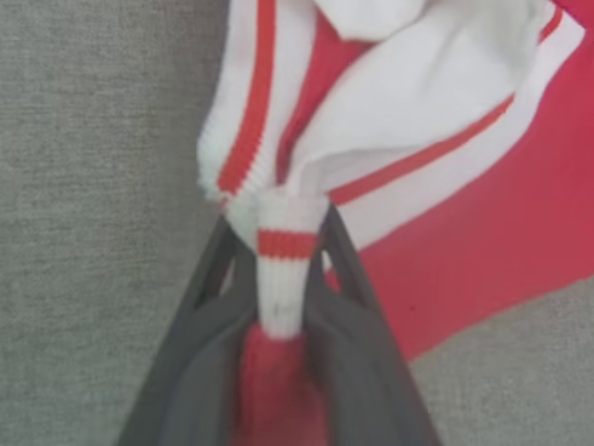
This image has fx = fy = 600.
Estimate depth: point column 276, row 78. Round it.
0.10 metres.
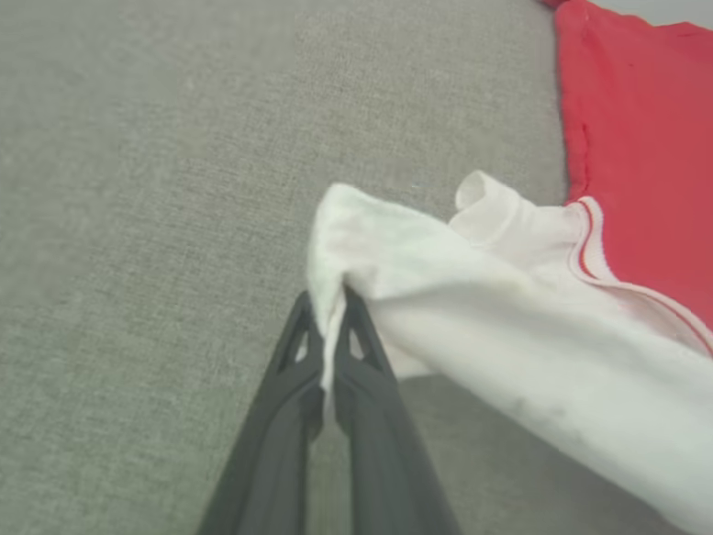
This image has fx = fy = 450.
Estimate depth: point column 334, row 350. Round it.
0.08 metres.
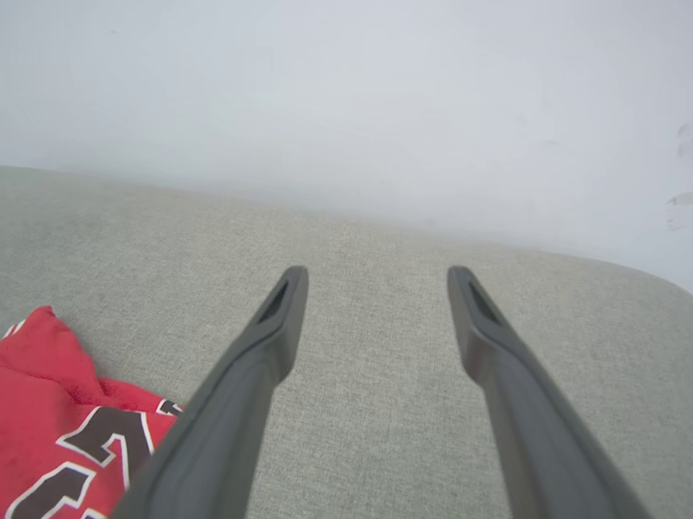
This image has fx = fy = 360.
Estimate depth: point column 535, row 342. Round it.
0.29 metres.
